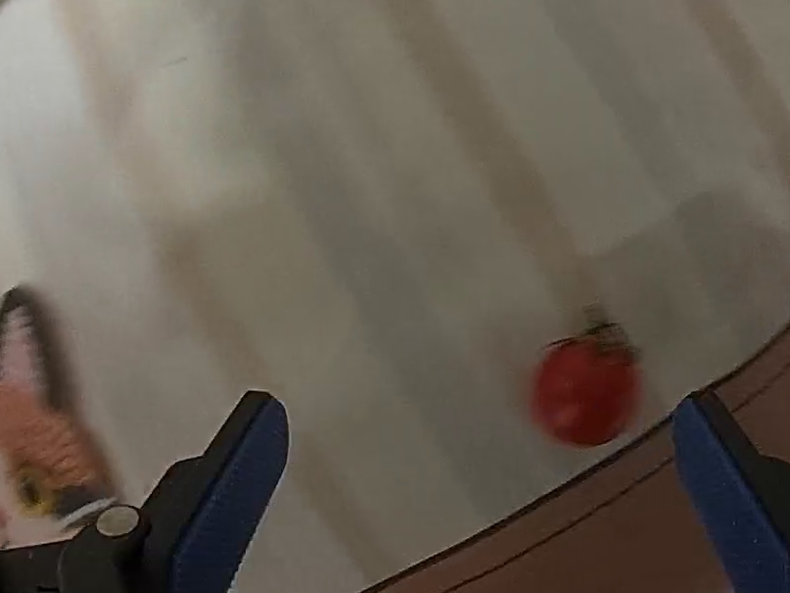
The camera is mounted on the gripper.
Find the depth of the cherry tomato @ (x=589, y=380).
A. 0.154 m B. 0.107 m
A
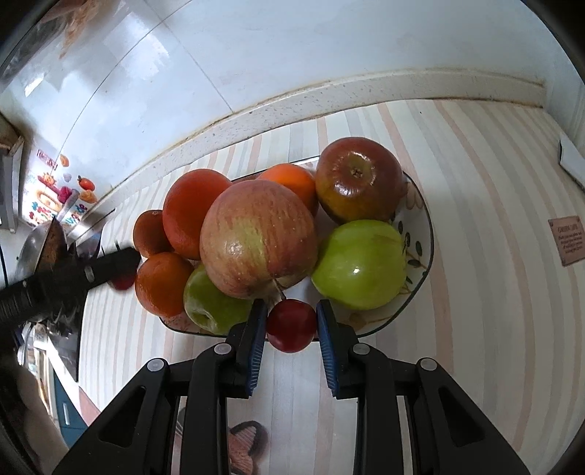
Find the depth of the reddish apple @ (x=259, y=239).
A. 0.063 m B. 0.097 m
B
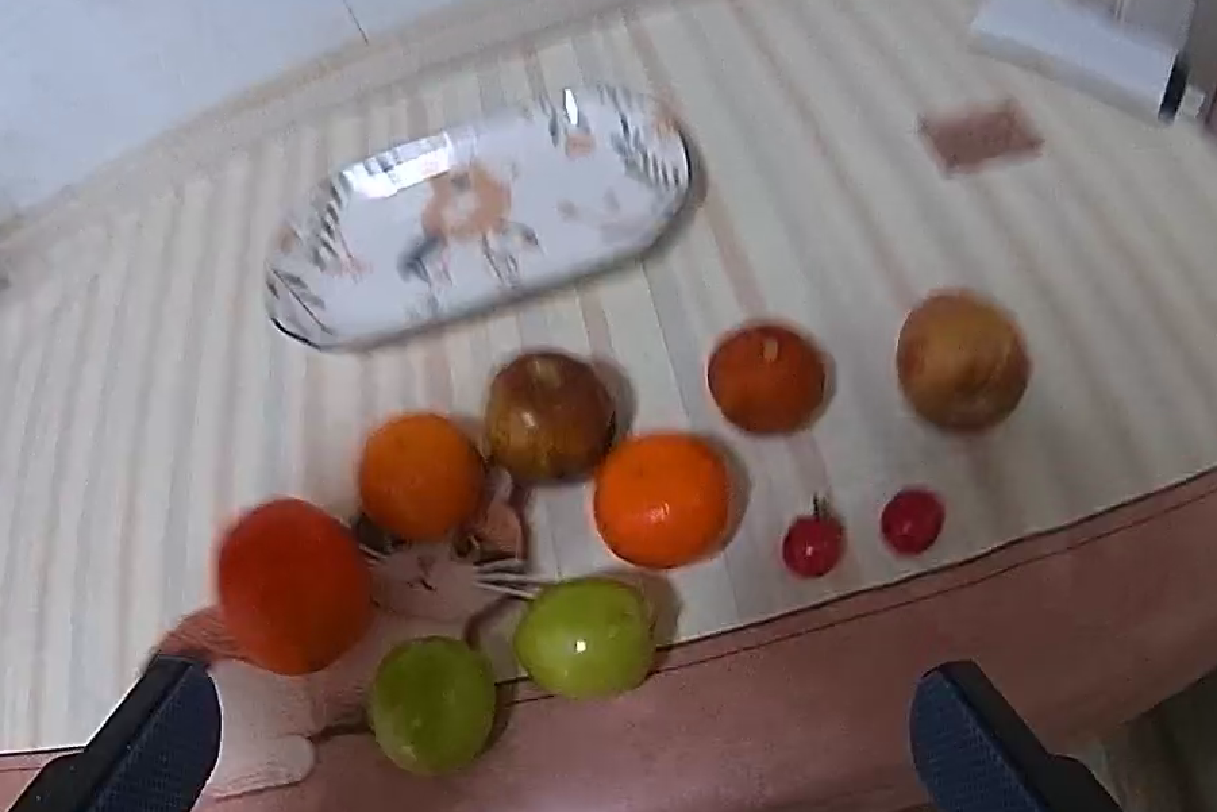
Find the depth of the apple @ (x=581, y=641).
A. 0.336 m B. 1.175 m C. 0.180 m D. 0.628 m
A
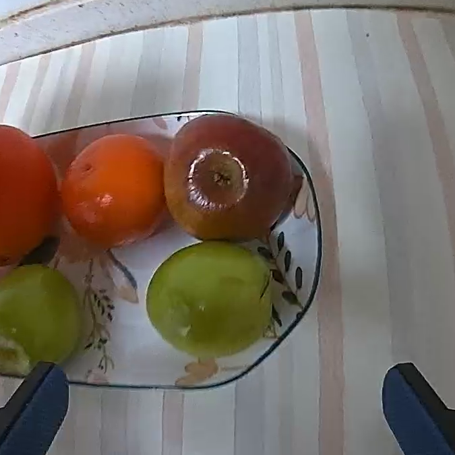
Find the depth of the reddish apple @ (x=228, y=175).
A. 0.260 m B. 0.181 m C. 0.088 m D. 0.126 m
B
